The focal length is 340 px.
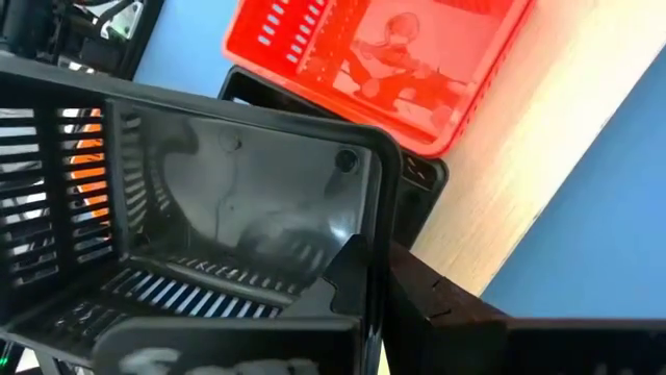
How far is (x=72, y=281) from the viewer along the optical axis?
0.164 m

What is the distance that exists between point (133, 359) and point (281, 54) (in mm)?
235

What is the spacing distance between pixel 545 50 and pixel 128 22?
494mm

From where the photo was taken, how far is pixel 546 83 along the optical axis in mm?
169

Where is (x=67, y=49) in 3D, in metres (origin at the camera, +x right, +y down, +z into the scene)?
(-0.329, -0.172, 0.408)

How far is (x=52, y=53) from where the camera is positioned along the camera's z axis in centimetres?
39.7

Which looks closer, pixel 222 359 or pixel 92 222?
pixel 222 359

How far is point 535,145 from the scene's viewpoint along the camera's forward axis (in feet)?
0.552

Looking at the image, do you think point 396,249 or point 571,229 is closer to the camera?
point 396,249

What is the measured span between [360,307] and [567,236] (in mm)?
179

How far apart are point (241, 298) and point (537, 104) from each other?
7.01 inches

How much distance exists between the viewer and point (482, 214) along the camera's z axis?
7.12 inches

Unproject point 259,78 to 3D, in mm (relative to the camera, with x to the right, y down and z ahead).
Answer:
(-47, -69, 208)

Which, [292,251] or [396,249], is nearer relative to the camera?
[396,249]

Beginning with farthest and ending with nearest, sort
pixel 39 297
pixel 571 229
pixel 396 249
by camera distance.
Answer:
1. pixel 571 229
2. pixel 39 297
3. pixel 396 249

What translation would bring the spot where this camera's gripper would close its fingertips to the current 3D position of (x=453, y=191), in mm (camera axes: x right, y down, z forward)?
(57, -18, 81)

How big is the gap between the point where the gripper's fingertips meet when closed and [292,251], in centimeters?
5.9

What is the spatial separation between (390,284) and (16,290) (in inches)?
6.53

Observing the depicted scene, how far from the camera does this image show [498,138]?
0.587ft

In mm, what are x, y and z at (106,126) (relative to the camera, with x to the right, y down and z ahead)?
(-113, -31, 165)

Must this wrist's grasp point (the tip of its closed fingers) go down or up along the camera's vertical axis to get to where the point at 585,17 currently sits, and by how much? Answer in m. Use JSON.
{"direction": "up", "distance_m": 0.103}

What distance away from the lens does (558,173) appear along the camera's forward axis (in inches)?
6.36

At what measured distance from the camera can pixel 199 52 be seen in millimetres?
391

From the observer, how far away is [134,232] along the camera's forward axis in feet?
0.596

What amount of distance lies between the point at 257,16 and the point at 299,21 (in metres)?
0.036

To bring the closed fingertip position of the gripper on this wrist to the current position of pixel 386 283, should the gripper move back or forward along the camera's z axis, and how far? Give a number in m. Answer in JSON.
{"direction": "back", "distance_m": 0.026}

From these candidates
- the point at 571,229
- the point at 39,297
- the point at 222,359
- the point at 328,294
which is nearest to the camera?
the point at 222,359
